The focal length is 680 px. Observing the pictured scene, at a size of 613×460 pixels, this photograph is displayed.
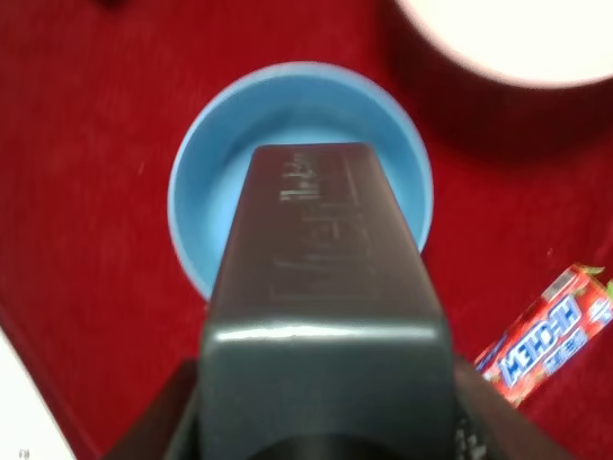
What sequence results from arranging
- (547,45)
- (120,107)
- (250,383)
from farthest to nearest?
(120,107), (547,45), (250,383)

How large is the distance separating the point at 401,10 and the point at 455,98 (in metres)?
0.05

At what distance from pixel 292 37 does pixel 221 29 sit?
3.5cm

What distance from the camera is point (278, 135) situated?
1.135 ft

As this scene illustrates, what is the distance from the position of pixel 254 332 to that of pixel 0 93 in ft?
1.00

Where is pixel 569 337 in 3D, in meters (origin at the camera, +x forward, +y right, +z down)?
(0.347, 0.131, 0.054)

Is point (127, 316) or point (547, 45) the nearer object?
point (547, 45)

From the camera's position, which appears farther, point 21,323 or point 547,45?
point 21,323

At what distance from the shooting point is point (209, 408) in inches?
3.68

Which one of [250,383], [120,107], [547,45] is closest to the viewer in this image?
[250,383]

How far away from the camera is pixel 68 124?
349 mm

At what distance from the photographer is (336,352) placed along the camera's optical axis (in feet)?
0.30

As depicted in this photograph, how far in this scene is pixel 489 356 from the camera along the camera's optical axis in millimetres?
357

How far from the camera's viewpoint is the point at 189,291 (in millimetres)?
361

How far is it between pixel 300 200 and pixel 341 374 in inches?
2.18

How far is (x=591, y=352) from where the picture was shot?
367 millimetres

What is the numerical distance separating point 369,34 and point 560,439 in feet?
0.78

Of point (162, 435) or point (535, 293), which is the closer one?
point (162, 435)

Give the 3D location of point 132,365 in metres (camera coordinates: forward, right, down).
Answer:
(0.367, -0.093, 0.073)

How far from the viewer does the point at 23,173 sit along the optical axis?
1.156ft

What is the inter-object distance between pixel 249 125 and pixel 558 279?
176mm

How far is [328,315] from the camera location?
9.4 cm

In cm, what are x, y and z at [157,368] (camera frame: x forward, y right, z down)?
(36.7, -8.0, 7.4)
